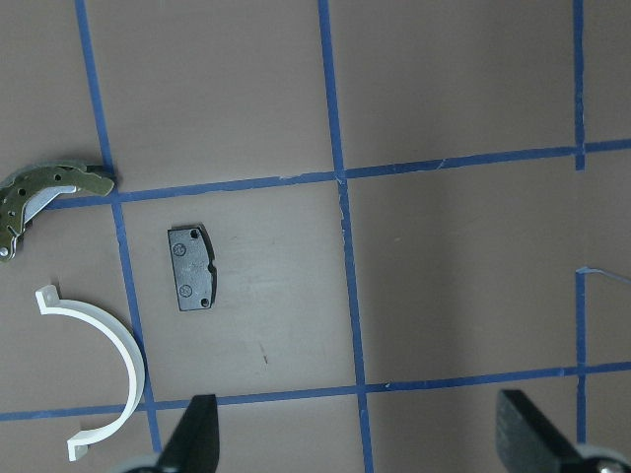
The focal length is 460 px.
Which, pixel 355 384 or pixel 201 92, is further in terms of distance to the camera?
pixel 355 384

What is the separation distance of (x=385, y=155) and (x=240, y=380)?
0.29 m

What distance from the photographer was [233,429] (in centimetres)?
52.1

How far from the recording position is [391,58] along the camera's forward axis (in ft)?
1.48

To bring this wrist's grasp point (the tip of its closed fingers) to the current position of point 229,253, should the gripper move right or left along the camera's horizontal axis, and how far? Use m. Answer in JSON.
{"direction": "left", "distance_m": 0.107}

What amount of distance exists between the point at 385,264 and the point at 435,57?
213 millimetres

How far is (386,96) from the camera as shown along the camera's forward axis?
0.46m

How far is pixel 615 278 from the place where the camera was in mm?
479

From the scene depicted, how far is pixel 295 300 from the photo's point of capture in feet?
1.62

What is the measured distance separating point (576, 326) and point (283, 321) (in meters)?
0.31

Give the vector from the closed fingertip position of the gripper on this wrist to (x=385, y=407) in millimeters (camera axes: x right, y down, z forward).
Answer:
(62, 132, 351)

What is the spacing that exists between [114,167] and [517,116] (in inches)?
16.26

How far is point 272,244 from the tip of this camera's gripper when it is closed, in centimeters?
33.4

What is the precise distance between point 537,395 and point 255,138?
1.355 feet

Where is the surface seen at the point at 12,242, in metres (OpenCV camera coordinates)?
(-0.318, 0.005, 0.475)

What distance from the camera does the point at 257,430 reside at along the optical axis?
0.52 m

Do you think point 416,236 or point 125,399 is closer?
point 416,236

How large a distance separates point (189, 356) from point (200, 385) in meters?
0.04

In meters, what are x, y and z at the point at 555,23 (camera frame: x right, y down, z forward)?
(0.229, -0.208, 0.440)

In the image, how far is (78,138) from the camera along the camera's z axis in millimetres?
472

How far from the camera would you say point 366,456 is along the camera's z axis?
1.712 feet

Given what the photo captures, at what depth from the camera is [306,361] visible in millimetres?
505

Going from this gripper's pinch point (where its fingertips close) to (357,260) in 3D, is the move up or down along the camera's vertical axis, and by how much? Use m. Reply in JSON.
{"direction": "up", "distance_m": 0.034}

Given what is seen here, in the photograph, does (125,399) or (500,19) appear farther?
(125,399)

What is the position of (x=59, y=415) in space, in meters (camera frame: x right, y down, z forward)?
(-0.297, 0.204, 0.524)
